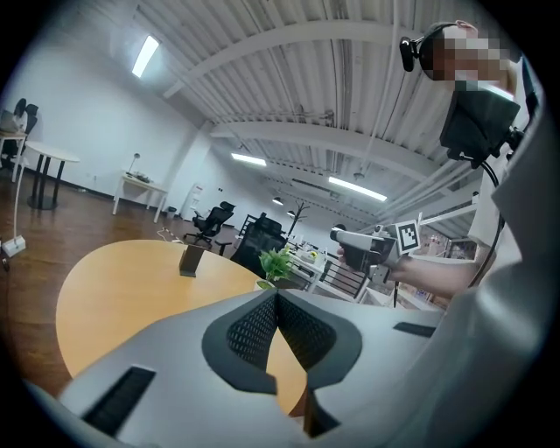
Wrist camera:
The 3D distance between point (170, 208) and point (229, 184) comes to 264 centimeters.
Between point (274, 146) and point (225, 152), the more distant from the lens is point (225, 152).
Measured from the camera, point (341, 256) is 29 centimeters away.
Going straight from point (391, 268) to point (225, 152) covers 526 centimeters.
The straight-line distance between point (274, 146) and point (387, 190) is 325 centimeters.
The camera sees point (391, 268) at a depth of 22 centimeters.
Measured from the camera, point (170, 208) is 299 centimeters away.
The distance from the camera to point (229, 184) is 517 centimeters.
